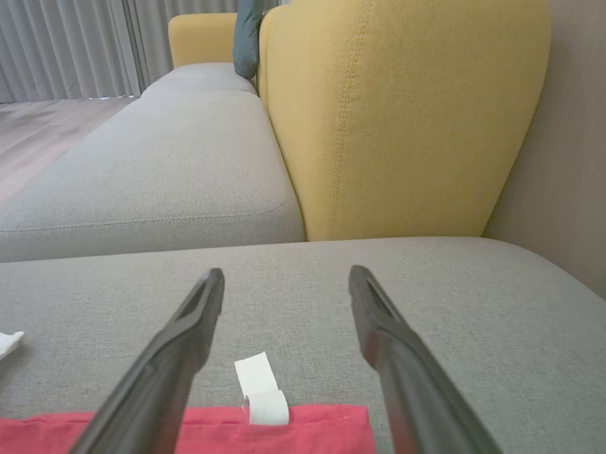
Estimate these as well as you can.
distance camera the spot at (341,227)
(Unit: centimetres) 51.4 cm
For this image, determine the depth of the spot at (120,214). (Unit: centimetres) 50.0 cm
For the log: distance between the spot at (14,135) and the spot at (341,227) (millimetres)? 2678 mm
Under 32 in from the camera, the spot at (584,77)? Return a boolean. True
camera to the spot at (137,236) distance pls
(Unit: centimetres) 49.5 cm
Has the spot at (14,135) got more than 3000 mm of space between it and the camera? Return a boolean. False
